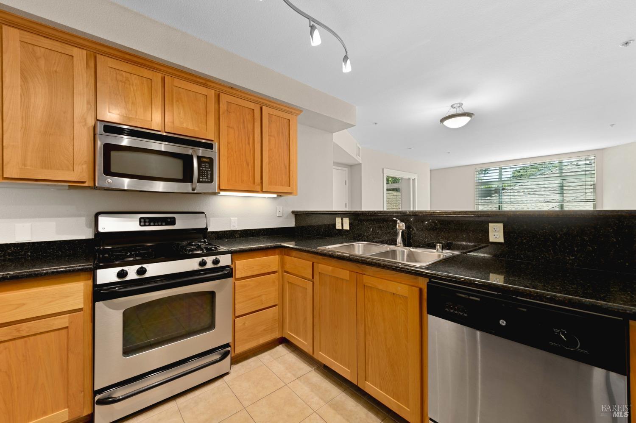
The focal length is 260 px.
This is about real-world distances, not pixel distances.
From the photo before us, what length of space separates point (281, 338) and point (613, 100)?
480cm

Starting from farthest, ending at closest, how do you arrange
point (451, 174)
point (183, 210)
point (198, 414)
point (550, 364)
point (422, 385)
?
point (451, 174)
point (183, 210)
point (198, 414)
point (422, 385)
point (550, 364)

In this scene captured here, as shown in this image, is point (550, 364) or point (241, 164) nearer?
point (550, 364)

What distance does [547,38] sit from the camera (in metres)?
2.07

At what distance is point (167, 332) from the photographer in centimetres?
169

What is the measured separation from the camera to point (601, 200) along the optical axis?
18.7 feet

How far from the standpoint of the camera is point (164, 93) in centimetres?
193

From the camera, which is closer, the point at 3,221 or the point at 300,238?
the point at 3,221

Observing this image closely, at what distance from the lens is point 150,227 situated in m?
2.02

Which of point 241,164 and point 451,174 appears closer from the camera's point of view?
point 241,164

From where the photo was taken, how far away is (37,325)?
131 centimetres

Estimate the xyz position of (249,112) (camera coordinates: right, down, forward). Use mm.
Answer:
(-633, -905, 2381)

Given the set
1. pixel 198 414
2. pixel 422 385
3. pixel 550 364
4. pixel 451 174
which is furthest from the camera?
pixel 451 174

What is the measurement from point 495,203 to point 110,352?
8345 mm

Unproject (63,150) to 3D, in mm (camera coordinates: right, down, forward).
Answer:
(-1545, -370, 1576)

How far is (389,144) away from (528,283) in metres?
4.65

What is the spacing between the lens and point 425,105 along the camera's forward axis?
3.37m

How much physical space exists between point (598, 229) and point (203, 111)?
8.52ft

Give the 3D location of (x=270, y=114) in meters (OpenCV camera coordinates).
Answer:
(-0.47, -0.95, 2.53)

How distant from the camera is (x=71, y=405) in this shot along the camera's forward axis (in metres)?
1.41

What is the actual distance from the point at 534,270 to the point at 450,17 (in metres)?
1.77

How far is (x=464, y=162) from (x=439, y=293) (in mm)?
7018

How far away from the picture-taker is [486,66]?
2477mm
